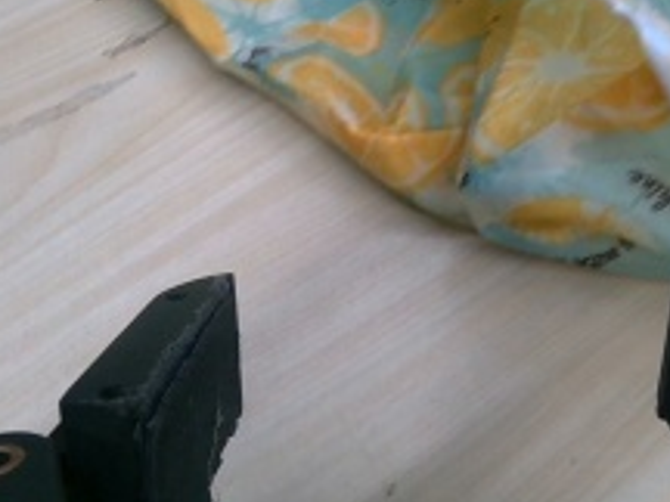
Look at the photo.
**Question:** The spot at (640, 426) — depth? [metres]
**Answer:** 0.157 metres

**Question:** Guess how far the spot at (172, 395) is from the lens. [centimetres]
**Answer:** 7.5 centimetres

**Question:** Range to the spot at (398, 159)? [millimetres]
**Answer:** 174 millimetres

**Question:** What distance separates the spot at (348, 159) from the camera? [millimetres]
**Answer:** 197 millimetres

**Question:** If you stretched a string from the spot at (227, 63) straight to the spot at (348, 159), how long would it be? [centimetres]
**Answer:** 4.4 centimetres

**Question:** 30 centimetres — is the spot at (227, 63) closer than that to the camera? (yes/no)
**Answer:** yes

